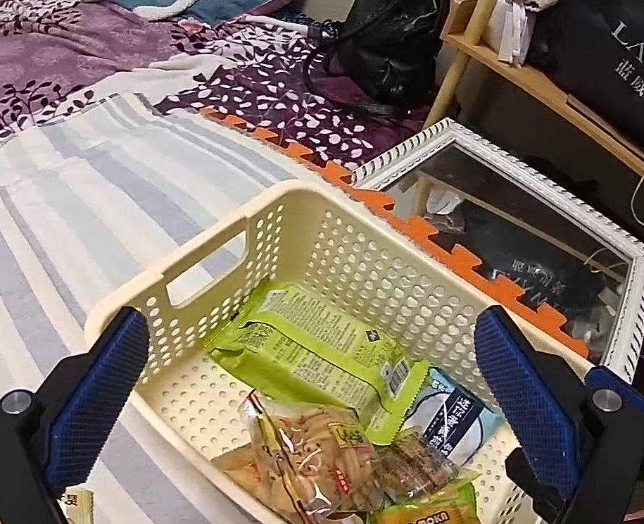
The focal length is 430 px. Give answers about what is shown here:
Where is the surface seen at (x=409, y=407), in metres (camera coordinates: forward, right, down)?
(0.302, 0.064, 0.108)

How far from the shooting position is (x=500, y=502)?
27.7 centimetres

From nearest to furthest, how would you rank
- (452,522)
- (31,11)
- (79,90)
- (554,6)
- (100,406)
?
(100,406) < (452,522) < (554,6) < (79,90) < (31,11)

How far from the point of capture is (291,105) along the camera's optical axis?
74.5cm

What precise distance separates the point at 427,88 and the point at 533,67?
0.812 feet

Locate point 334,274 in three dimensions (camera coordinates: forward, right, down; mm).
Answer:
(340, 10, 10)

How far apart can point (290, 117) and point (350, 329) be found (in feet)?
1.692

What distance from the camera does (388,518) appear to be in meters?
0.241

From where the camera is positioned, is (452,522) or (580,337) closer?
(452,522)

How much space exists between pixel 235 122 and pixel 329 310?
13.96 inches

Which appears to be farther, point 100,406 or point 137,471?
point 137,471

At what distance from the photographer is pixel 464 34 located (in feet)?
1.999

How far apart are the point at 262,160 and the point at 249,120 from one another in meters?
0.236

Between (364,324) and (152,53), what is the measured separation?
0.751 metres

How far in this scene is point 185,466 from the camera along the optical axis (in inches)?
10.29

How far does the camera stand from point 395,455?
259mm

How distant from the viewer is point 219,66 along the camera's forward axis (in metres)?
0.744

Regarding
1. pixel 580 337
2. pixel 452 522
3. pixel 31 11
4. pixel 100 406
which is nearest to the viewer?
pixel 100 406

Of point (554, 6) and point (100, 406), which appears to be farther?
point (554, 6)

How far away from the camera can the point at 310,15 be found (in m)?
1.097

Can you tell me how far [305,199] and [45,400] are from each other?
25.4 cm

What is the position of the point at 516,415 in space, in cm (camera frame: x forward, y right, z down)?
(8.8, 4.4, 3.6)

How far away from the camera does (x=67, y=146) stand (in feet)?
1.765
